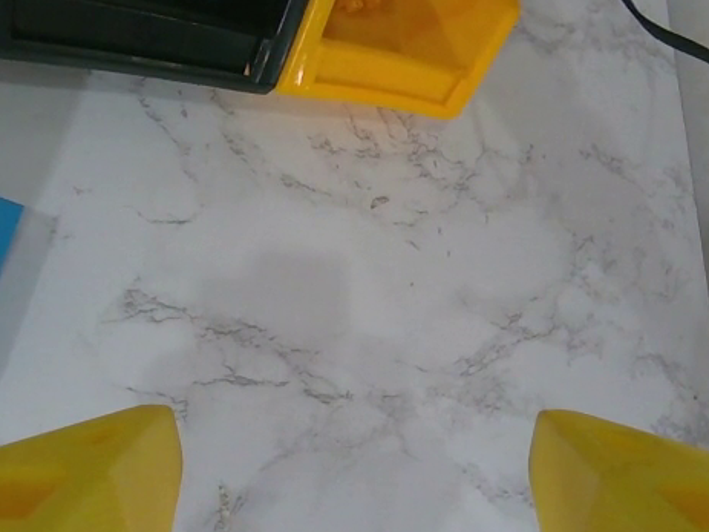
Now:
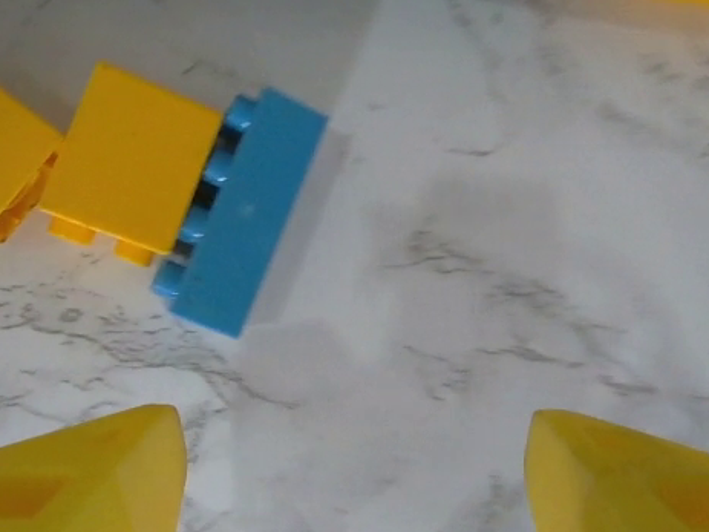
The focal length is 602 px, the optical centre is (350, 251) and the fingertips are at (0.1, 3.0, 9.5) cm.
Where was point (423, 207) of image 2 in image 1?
[131, 270]
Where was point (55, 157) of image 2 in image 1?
out of view
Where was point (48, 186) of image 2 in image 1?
out of view
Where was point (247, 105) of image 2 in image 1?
out of view
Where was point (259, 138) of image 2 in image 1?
out of view
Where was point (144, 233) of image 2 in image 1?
out of view
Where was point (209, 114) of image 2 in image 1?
out of view
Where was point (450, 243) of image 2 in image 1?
[159, 296]
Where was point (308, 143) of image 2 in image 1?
[8, 227]
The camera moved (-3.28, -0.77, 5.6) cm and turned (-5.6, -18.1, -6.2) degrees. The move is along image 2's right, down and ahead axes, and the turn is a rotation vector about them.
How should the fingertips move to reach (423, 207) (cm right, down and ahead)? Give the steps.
In image 1: (131, 270)
Lens distortion: small
With the camera's turn undone = (131, 270) rotated by (5.6, 18.1, 6.2) degrees = (332, 199)
Parallax in x = 332 - 423 = -91 px
Pixels from centre = 332 - 350 = -18 px
Depth = (focal length * move right - pixels from centre * move ahead) / parallax = (602 * (-3.28) - (-18) * 5.6) / (-91) = (-1974.56 - (-100.8)) / (-91) = -1873.76 / (-91) = 20.6 cm
Right of the camera = (x - centre x) * depth / focal length = (423 - 350) * 20.6 / 602 = 2.5 cm
Down from the camera = (y - centre y) * depth / focal length = (207 - 251) * 20.6 / 602 = -1.5 cm
From the fingertips = (right, down, depth) - fingertips = (2.5, -1.5, 20.6) - (0.1, 3.0, 9.5) = (2.4, -4.5, 11.1) cm
Would the fingertips close on that exact spot? no
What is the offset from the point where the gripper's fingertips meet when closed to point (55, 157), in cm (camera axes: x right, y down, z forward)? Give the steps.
In image 1: out of view, so can't triangulate
Depth ~ 14.1 cm
Right of the camera = (x - centre x) * depth / focal length = (55 - 350) * 14.1 / 602 = -6.9 cm
Down from the camera = (y - centre y) * depth / focal length = (157 - 251) * 14.1 / 602 = -2.2 cm
From the fingertips = (right, down, depth) - fingertips = (-6.9, -2.2, 14.1) - (0.1, 3.0, 9.5) = (-7.0, -5.2, 4.6) cm
Would the fingertips close on that exact spot? no
